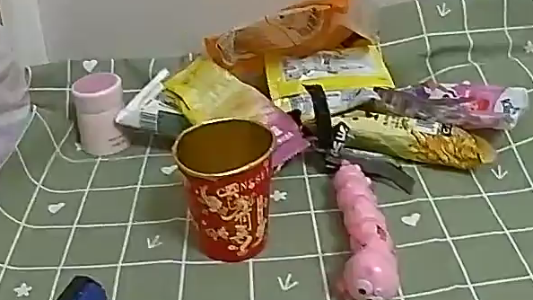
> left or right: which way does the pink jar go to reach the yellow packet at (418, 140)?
right
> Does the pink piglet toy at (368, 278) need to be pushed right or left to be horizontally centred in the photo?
left
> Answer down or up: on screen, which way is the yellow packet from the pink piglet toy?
up
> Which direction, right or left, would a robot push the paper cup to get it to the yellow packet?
right
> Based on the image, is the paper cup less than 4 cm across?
no
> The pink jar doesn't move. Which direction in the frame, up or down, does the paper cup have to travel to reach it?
up
